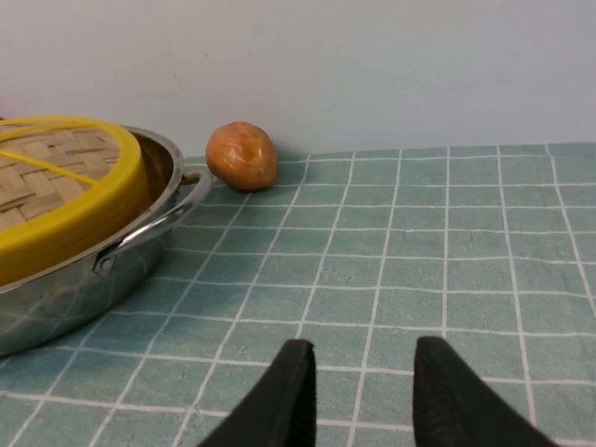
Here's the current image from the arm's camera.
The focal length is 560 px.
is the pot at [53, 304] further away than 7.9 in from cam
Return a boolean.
true

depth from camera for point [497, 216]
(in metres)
0.455 m

